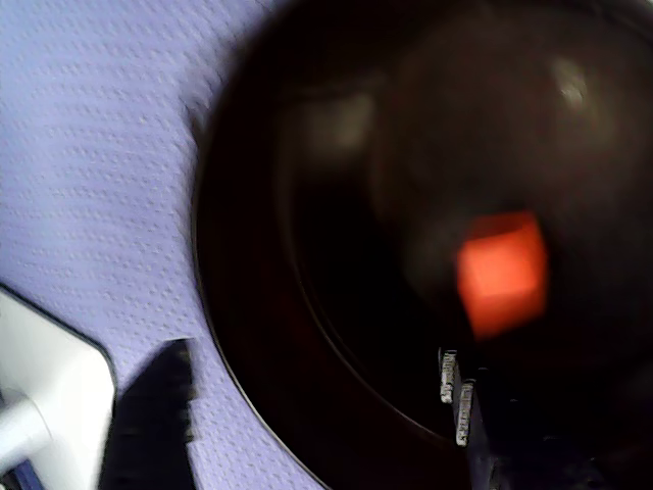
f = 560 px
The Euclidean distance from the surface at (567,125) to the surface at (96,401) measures 15 inches.
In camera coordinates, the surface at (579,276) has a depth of 9 inches.
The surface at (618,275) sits 8 inches from the camera.
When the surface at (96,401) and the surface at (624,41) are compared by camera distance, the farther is the surface at (96,401).
